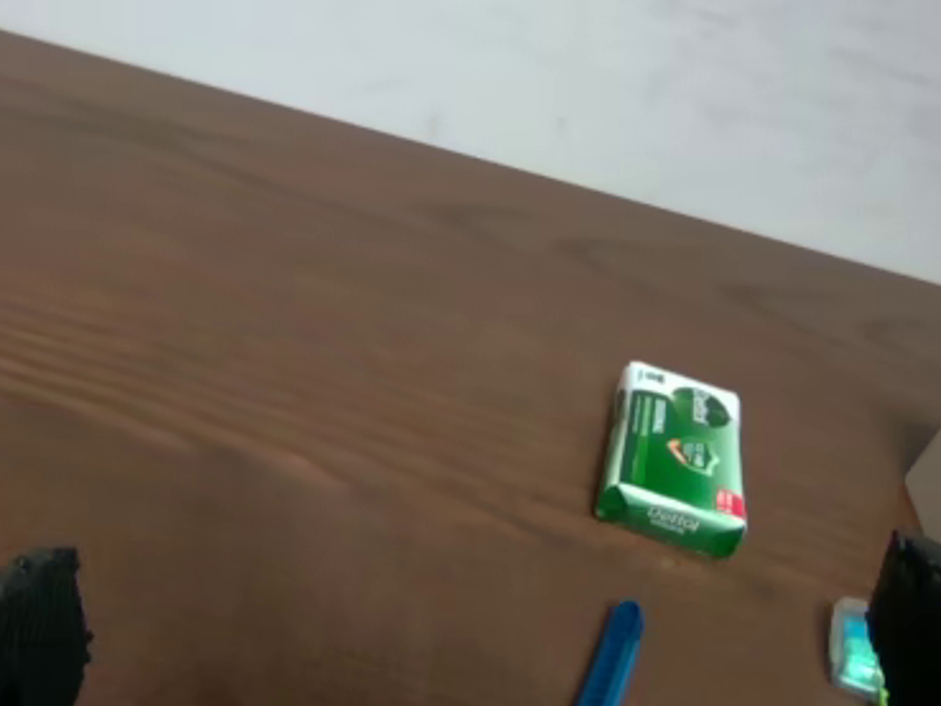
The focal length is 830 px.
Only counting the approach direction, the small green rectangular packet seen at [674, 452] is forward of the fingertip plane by 21 cm.
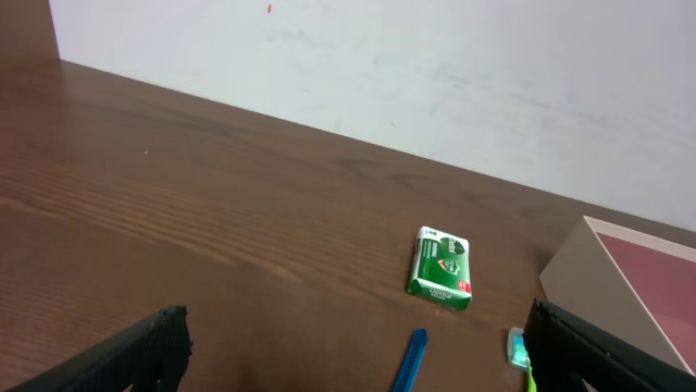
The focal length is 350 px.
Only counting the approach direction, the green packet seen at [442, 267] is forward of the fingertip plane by 21 cm.
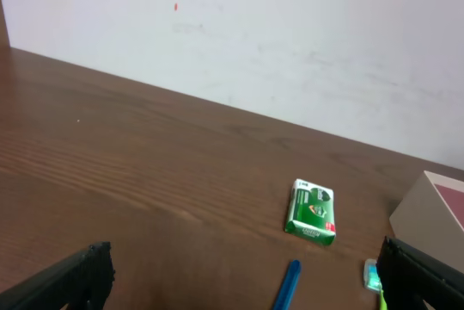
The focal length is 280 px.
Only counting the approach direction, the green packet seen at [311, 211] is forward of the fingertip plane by 21 cm.
